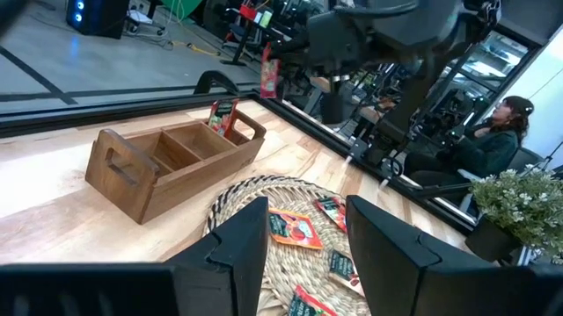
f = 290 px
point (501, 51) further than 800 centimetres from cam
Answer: No.
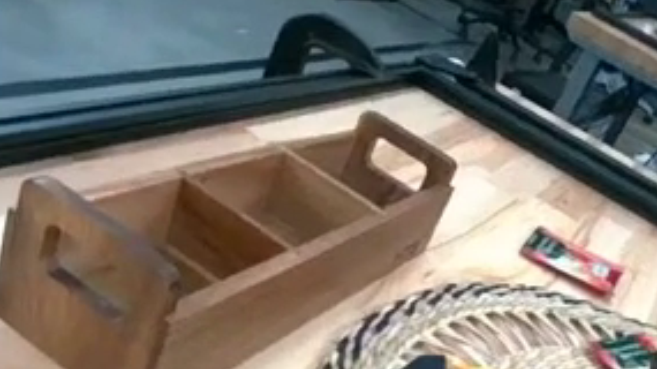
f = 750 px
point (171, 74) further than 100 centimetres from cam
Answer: Yes.
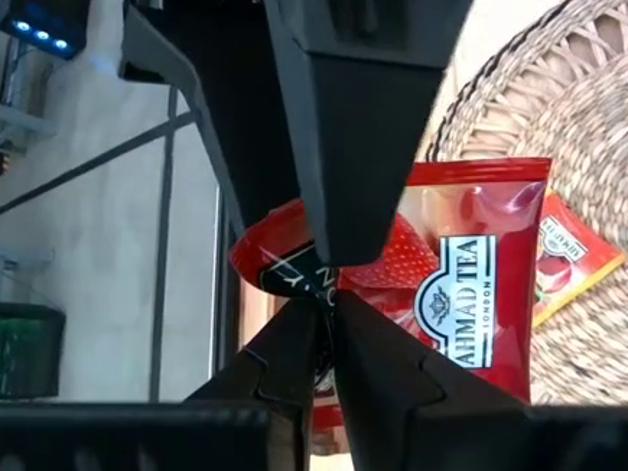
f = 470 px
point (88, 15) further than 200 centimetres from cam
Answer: Yes.
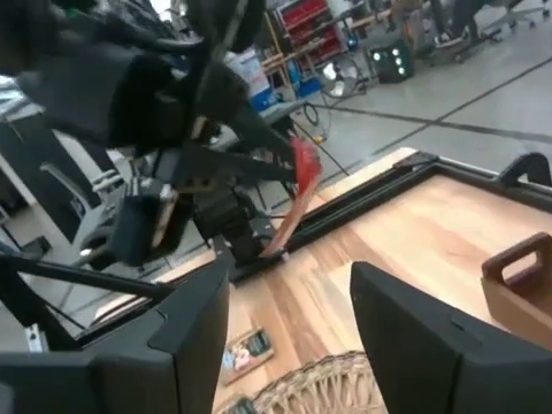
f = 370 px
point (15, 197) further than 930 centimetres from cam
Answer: No.
